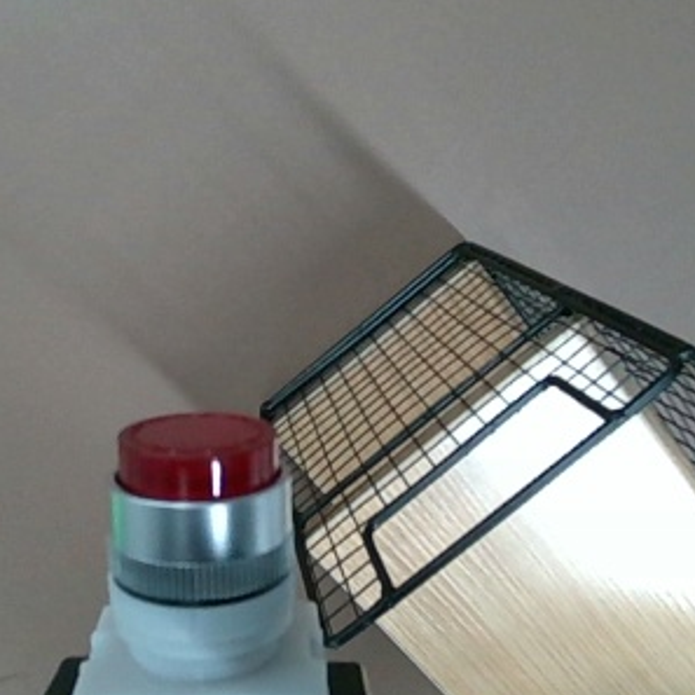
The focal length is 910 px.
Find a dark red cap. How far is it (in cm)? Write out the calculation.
Position in the image: (179, 455)
Edge pixels: (120, 456), (277, 456)
Size in the image = 277 - 120 = 157 px
True size ≈ 2.3 cm
Distance = focal length * true size / size in the image = 910 * 2.3 / 157 = 13.3 cm
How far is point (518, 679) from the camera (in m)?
0.421
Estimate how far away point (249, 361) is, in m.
0.531
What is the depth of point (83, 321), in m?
0.516
